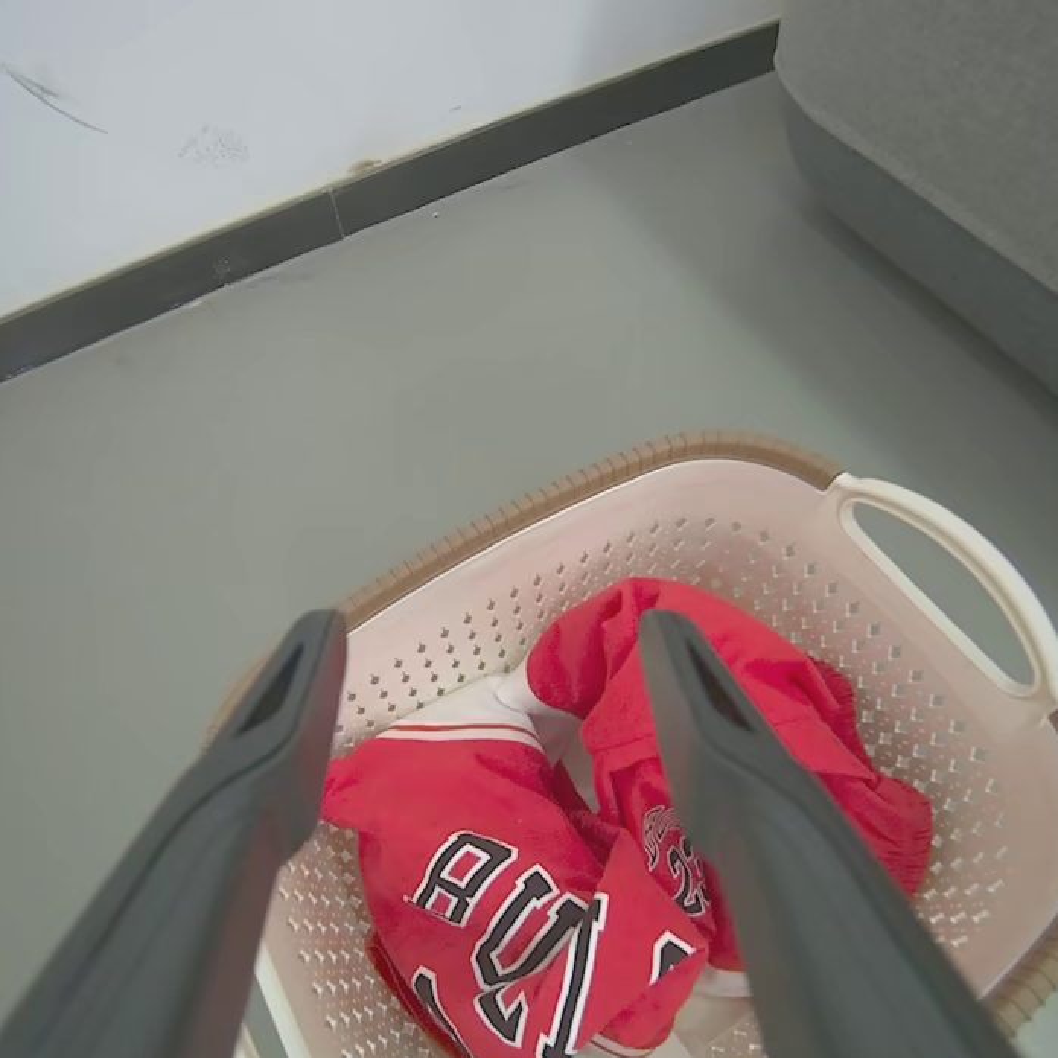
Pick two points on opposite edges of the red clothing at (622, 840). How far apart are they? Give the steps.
Real span ~ 18.2 cm
Endpoints: (510, 673), (727, 996)
Apparent span = sqrt((727 - 510)**2 + (996 - 673)**2) = 389 px
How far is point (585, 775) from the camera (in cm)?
34.9
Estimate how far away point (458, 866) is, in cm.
28.3
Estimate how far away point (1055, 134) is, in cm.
36.3
